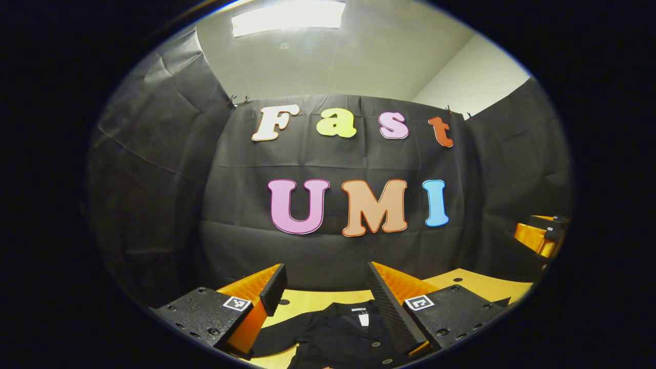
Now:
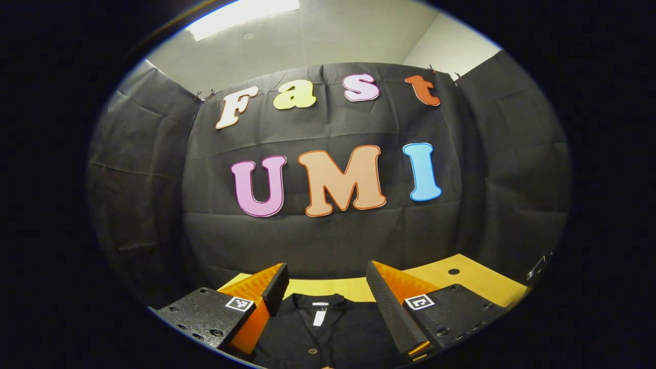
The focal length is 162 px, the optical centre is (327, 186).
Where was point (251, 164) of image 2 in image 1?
[292, 183]
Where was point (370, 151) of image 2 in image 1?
[399, 185]
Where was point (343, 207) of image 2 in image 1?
[374, 229]
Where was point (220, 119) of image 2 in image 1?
[257, 130]
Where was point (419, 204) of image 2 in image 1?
[432, 229]
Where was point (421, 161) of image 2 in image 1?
[435, 195]
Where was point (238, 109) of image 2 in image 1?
[277, 125]
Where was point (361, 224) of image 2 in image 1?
[386, 244]
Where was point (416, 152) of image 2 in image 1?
[432, 187]
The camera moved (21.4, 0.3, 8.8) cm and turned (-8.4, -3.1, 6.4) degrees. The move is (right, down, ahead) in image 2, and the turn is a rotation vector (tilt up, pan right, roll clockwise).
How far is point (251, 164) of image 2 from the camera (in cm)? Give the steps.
Same point in image 1: (292, 183)
Lens distortion: too large to triangulate
Depth by eye: about 69.2 cm
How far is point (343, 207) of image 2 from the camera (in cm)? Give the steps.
Same point in image 1: (374, 229)
Lens distortion: too large to triangulate
Depth by eye: about 63.2 cm
